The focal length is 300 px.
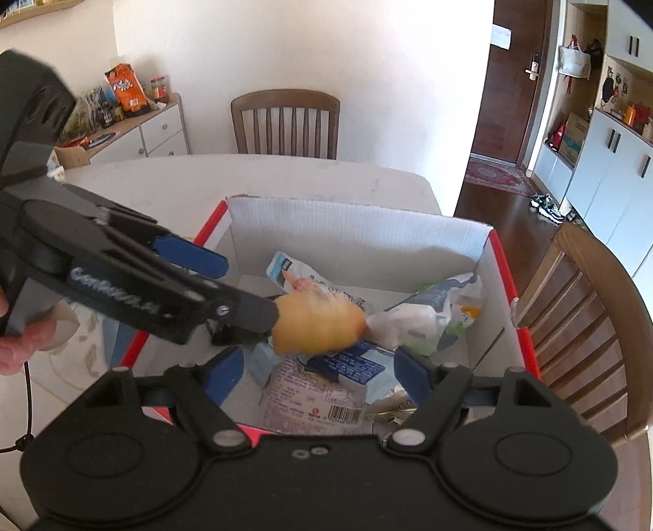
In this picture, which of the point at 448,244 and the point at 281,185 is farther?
the point at 281,185

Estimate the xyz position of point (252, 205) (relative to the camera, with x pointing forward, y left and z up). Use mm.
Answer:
(299, 74, 61)

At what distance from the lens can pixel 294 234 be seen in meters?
0.318

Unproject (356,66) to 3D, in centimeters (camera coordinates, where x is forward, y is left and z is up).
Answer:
(98.3, -11.6, 76.2)

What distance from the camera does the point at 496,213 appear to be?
6.275 feet

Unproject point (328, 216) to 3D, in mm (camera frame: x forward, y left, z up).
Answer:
(298, -2, 48)

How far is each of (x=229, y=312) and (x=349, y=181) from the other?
46.1 cm

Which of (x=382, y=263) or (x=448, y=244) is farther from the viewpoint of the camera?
(x=382, y=263)

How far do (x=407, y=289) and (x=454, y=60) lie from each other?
3.429 ft

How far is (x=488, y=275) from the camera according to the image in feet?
0.874

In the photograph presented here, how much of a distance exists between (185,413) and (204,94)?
141.3 centimetres

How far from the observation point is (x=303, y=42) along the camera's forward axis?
0.937 meters

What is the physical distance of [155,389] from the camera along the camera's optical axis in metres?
0.076

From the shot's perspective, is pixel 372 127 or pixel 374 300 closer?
pixel 374 300

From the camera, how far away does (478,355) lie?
261 mm

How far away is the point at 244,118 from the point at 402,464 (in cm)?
133.5

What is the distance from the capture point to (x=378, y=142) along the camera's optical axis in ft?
3.916

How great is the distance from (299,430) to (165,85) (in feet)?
4.818

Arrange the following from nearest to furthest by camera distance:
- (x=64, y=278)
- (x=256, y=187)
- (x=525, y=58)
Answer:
(x=64, y=278), (x=256, y=187), (x=525, y=58)

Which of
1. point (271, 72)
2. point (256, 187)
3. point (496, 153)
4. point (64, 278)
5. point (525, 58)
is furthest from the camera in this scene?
point (496, 153)

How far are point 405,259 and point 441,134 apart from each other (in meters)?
1.035

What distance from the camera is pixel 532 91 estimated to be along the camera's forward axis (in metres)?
2.006

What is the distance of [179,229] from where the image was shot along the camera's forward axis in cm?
44.3
